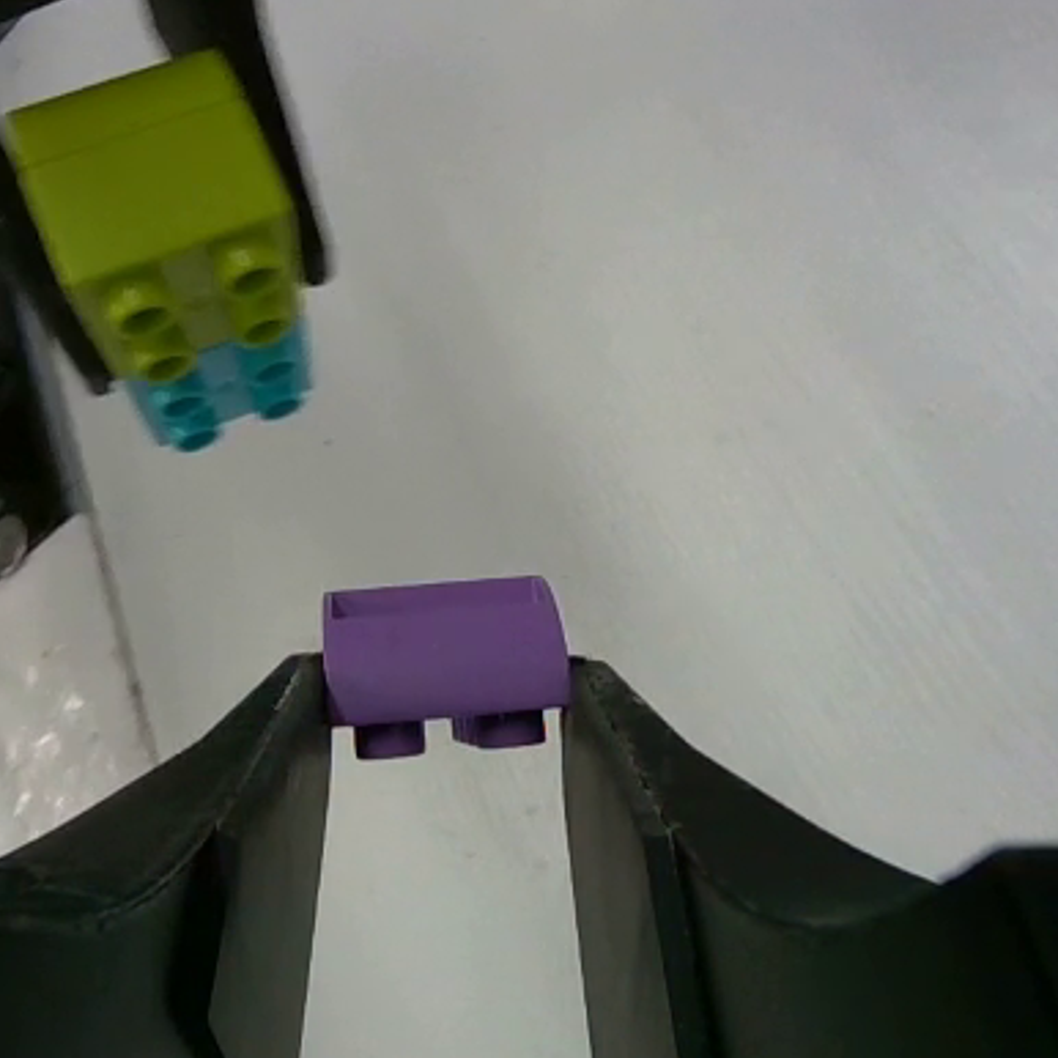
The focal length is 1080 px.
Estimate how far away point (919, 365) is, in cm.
31.5
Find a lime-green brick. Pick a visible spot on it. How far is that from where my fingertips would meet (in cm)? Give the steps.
Where the fingertips would meet: at (445, 681), depth ≈ 14.9 cm
Lime-green brick: at (160, 204), depth ≈ 14.8 cm
Forward = object depth - fingertip depth = 14.8 - 14.9 = -0.1 cm
Right of the fingertips ≈ -3.9 cm
Down from the fingertips ≈ -6.6 cm
Straight-line distance = √(forward² + right² + down²) = √((-0.1)² + (-3.9)² + (-6.6)²) = 7.7 cm
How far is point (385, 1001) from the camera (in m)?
0.362
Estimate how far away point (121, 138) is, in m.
0.151
